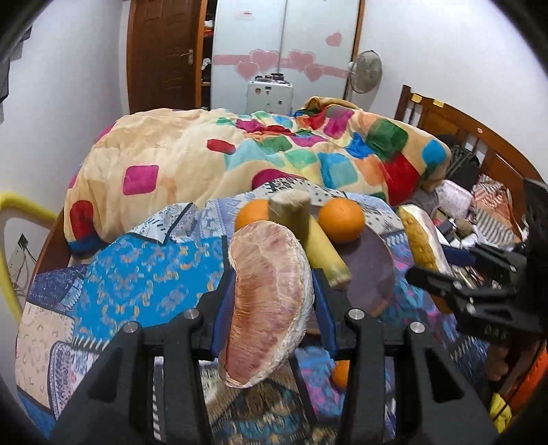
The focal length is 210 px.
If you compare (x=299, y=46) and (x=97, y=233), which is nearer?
(x=97, y=233)

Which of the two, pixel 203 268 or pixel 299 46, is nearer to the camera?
pixel 203 268

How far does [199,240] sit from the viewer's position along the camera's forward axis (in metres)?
0.263

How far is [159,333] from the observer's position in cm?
6.6

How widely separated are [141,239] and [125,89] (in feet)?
8.432

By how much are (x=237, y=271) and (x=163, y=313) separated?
13.3 centimetres

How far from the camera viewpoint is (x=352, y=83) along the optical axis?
4.489ft

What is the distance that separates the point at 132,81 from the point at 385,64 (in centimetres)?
267.3

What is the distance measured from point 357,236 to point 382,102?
6.079 ft

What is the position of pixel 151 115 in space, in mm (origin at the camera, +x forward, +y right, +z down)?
(622, -463, -397)

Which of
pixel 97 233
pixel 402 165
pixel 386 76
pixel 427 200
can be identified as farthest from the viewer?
pixel 386 76

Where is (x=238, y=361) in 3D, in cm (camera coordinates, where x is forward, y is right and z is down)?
(8.7, -1.8, 7.0)

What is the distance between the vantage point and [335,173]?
1.803ft

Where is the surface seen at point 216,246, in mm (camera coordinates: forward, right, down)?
(258, -73, 33)

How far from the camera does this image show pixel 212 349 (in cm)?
6.3

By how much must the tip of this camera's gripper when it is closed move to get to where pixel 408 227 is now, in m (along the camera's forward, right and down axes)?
(0.028, 0.118, -0.029)

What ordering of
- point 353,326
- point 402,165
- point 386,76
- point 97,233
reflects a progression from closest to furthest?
point 353,326, point 97,233, point 402,165, point 386,76

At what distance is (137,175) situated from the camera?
1.355 ft

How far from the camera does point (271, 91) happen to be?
141.4cm

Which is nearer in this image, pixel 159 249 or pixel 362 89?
pixel 159 249

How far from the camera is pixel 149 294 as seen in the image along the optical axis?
0.641 ft

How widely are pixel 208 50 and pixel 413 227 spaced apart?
2038 mm

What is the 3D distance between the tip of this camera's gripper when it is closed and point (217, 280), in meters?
0.117

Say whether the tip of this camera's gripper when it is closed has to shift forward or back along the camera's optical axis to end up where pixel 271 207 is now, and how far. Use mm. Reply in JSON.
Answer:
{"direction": "forward", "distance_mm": 25}

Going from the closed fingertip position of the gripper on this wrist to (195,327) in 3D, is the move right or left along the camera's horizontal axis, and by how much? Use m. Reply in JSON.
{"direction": "left", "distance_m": 0.030}

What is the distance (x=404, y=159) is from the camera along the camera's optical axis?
559mm

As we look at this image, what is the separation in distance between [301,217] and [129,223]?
41.6 centimetres
